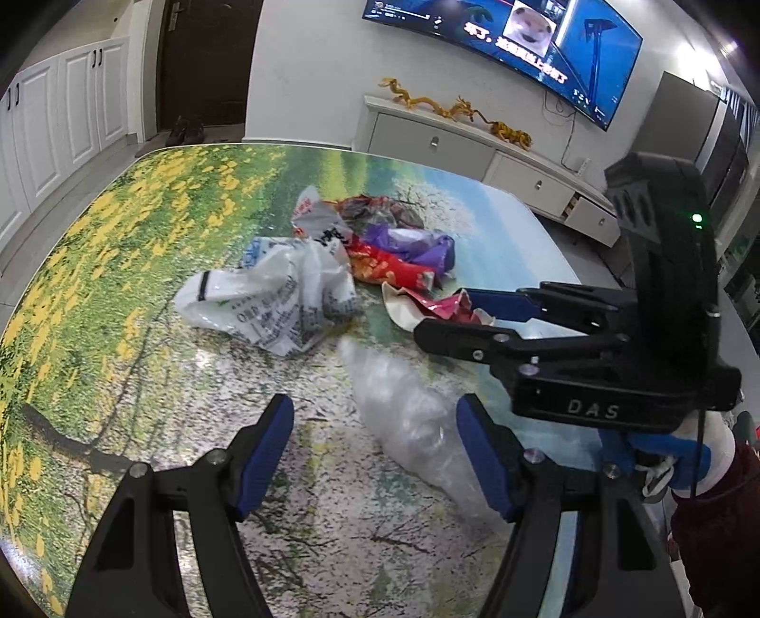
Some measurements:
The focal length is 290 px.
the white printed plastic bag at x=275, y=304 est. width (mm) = 47
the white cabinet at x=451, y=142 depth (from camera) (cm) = 108.8
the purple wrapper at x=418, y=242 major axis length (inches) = 2.4
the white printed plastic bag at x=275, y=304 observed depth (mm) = 130
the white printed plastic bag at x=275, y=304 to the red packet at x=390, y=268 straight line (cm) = 7.5
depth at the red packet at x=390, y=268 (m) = 0.174
